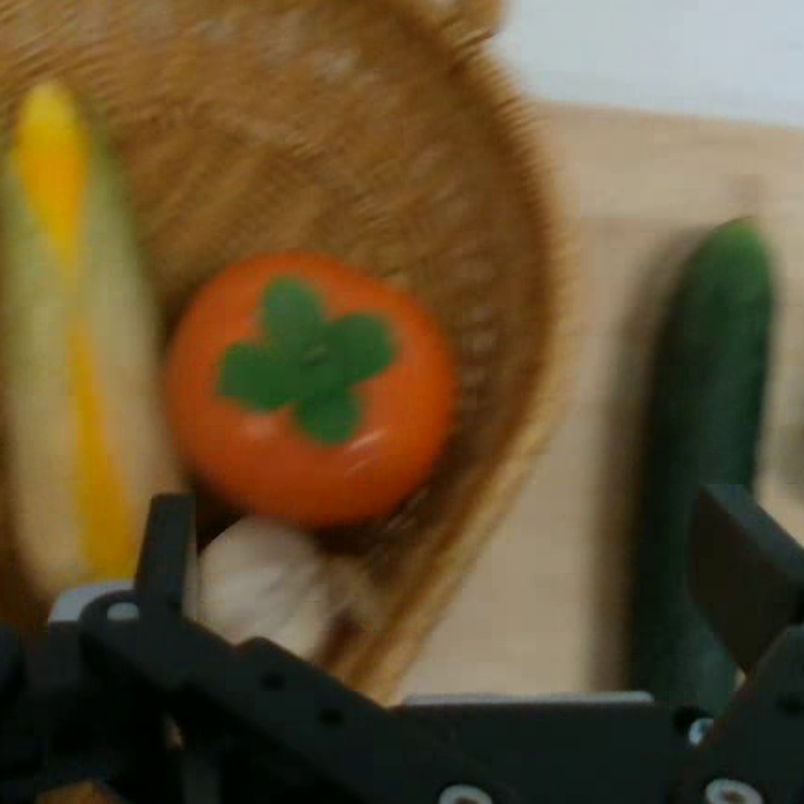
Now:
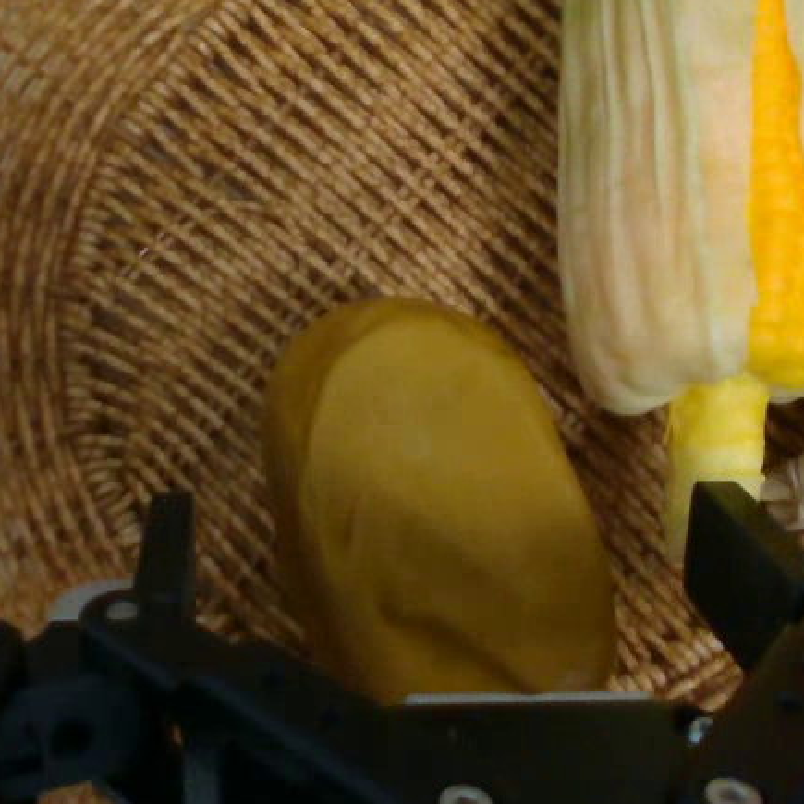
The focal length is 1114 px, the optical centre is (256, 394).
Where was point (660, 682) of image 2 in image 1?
hidden
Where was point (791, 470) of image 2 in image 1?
hidden
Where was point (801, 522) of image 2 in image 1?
hidden
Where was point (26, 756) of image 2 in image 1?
on the gripper
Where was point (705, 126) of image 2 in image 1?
[49, 446]
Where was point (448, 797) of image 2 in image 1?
on the gripper
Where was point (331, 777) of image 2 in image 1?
on the gripper
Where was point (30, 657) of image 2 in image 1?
on the gripper
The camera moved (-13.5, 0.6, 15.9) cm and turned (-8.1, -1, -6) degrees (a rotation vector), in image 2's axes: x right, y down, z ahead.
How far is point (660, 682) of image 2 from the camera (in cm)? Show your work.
Match in image 1: hidden, so can't triangulate
Depth by eye ≈ 22.6 cm
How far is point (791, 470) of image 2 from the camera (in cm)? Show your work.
Match in image 1: hidden, so can't triangulate
Depth by eye ≈ 22.4 cm
